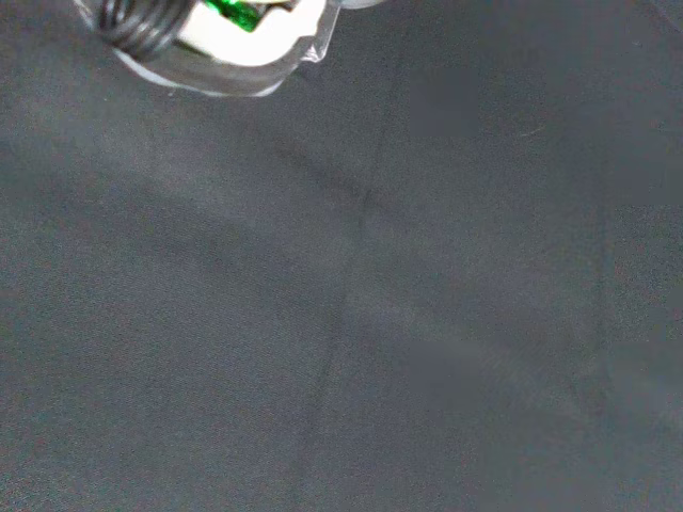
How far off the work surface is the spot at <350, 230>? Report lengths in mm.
0
